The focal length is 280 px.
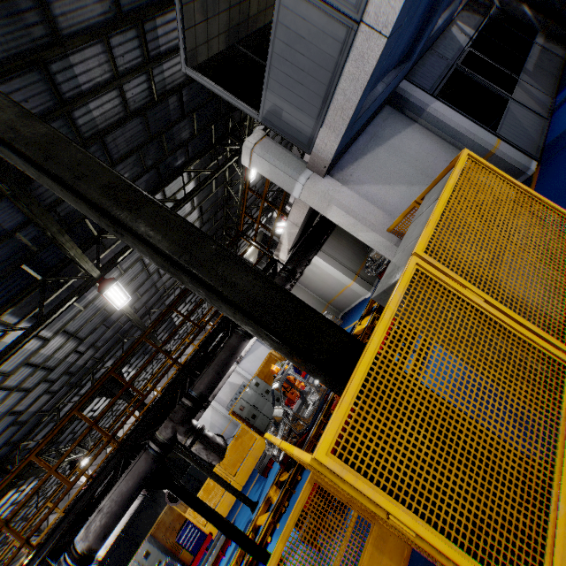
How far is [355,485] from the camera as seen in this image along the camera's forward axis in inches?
72.4

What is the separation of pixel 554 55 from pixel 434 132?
723cm

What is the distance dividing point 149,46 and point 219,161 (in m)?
6.05

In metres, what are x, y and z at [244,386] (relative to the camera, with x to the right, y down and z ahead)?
(-3.92, 10.49, 28.81)

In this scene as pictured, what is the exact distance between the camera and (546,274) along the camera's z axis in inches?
128

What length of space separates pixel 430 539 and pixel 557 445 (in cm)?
139

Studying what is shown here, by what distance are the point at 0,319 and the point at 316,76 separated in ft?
31.4

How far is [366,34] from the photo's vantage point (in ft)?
11.4

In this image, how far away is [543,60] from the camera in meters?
9.27

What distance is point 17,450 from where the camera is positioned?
12.7 meters

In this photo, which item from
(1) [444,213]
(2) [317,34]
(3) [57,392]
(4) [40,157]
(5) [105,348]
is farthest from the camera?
(5) [105,348]

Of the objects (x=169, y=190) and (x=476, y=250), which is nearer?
(x=476, y=250)

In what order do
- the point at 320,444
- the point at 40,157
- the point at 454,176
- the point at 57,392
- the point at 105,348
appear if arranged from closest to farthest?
the point at 320,444 → the point at 40,157 → the point at 454,176 → the point at 57,392 → the point at 105,348

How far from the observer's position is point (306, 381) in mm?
8539

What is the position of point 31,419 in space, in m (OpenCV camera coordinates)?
(-10.70, 5.81, 12.03)

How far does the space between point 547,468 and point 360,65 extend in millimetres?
4704

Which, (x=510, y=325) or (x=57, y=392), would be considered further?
(x=57, y=392)

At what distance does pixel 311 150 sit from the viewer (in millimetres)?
5188

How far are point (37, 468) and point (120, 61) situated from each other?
1746cm

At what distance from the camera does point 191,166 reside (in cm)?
1085

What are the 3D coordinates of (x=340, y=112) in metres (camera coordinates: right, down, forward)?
(0.89, -2.62, 4.35)

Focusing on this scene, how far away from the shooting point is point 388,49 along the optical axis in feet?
12.4

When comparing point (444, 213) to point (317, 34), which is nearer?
point (444, 213)
